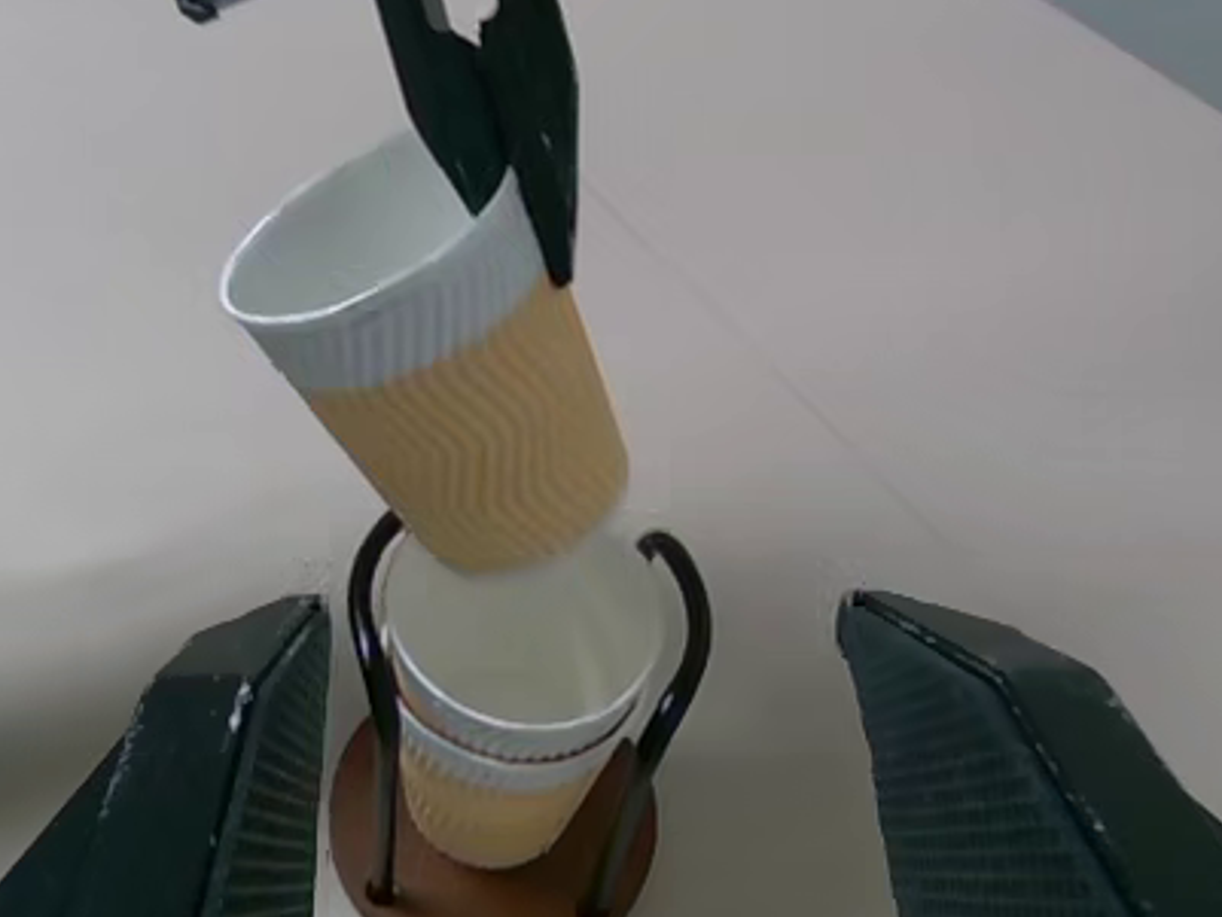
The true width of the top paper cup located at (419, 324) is 5.2 centimeters.
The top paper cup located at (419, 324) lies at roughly 21.7 centimeters from the camera.
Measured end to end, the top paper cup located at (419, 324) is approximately 9.7 centimeters.
